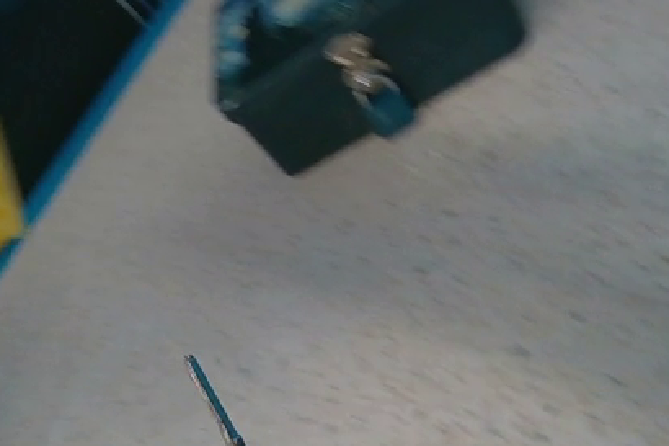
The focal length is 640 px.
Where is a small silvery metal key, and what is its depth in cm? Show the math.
Position in the image: (350, 51)
Edge pixels: (353, 93), (388, 70)
Apparent size = √((388 − 353)² + (93 − 70)²) = 42 px
Real size ≈ 2.3 cm
Depth = focal length × real size ÷ apparent size = 640 × 2.3 ÷ 42 = 35.0 cm
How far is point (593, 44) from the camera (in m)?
0.330
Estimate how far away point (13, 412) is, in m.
0.498
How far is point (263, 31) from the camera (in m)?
0.391
